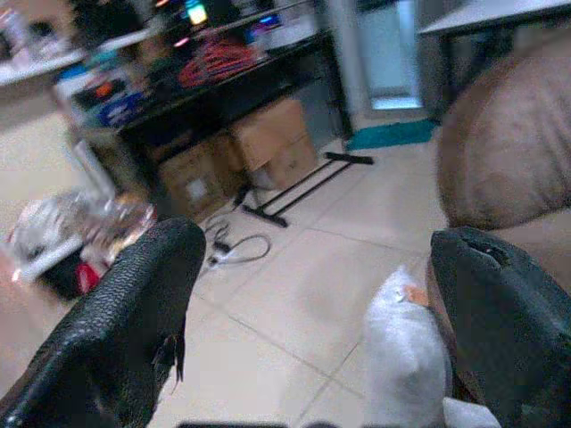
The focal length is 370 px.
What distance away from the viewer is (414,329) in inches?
25.51

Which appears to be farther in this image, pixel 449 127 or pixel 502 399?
pixel 449 127

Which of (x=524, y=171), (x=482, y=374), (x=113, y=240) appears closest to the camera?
(x=482, y=374)

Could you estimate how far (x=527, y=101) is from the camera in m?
0.71

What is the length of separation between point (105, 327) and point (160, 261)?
16 millimetres

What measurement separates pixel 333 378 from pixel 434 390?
17.66 inches

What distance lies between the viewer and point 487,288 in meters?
0.08

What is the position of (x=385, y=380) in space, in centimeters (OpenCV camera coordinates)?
(16.3, 28.6, 62.1)

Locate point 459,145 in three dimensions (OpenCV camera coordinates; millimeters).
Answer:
(341, -137, 731)

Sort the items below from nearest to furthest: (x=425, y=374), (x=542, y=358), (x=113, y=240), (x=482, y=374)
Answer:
(x=542, y=358)
(x=482, y=374)
(x=425, y=374)
(x=113, y=240)

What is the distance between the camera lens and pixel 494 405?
81 millimetres

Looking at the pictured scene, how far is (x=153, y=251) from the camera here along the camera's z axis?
0.243 ft

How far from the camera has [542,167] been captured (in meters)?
0.73

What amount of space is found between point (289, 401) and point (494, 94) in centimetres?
89.8

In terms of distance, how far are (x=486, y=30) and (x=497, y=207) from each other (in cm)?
51.5

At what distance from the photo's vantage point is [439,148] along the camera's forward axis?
0.76 metres

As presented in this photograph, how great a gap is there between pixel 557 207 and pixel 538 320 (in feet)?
2.90

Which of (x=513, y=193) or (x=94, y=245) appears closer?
(x=513, y=193)

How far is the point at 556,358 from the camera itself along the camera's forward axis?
58 millimetres

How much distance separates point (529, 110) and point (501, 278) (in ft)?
2.63

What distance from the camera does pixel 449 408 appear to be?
53.7cm

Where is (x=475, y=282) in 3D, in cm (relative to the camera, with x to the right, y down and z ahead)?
(4.1, 1.5, 8.0)

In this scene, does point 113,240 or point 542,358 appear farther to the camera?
point 113,240
